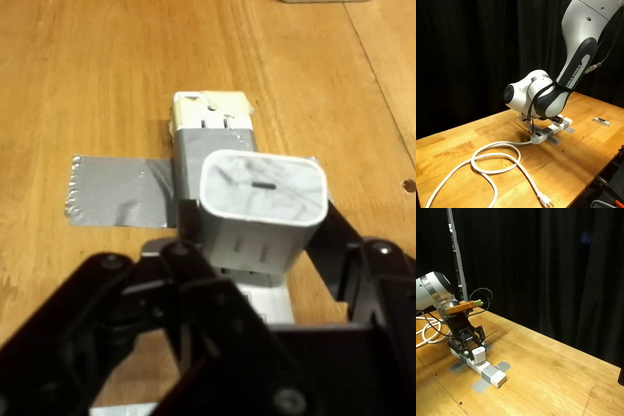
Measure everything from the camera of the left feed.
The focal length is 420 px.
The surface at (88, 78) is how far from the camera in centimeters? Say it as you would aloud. twenty-eight centimetres
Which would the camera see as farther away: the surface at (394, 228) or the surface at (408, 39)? the surface at (408, 39)
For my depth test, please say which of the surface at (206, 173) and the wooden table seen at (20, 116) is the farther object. the wooden table seen at (20, 116)
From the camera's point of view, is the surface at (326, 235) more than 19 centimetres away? no
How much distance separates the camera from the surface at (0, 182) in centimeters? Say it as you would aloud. twenty-three centimetres
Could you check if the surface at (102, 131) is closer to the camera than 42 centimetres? yes
